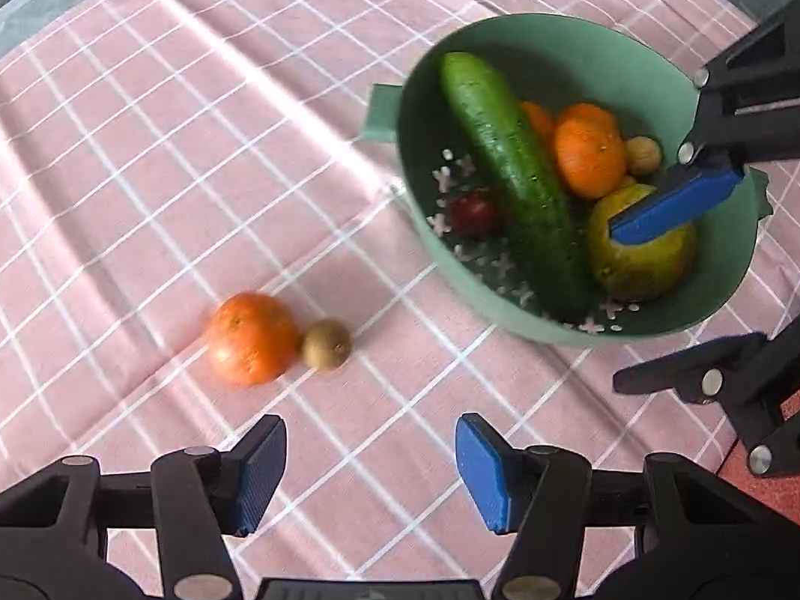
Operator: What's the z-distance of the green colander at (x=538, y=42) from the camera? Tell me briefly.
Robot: The camera is 11.6 inches from the green colander at (x=538, y=42).
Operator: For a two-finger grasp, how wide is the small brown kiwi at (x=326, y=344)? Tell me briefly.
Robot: Best guess: 1.0 inches.
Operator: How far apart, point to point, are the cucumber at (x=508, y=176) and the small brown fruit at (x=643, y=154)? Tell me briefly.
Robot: Around 4.1 inches, point to point.
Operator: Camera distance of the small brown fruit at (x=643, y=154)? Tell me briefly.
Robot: That's 11.8 inches.
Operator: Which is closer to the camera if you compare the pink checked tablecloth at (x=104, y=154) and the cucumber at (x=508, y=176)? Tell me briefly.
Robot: The cucumber is the nearer one.
